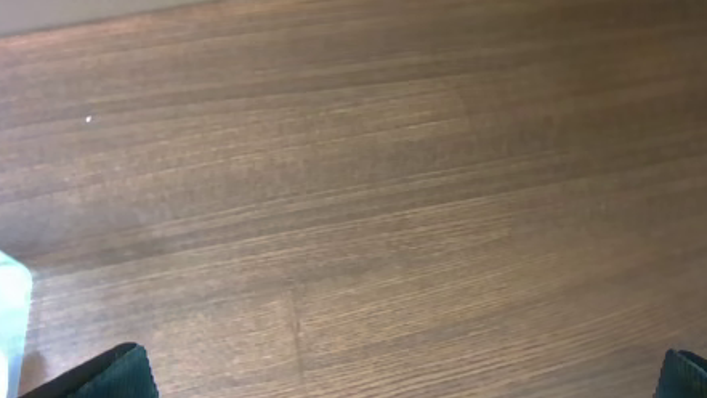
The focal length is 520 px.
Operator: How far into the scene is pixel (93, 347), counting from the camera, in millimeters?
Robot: 357 millimeters
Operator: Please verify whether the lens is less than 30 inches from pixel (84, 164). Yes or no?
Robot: yes
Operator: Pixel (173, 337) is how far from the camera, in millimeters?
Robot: 358 millimeters
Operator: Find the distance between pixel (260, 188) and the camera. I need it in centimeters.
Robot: 40.2 centimeters
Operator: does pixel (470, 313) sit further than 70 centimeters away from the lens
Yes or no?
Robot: no
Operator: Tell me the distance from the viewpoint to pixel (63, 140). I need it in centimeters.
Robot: 42.4 centimeters
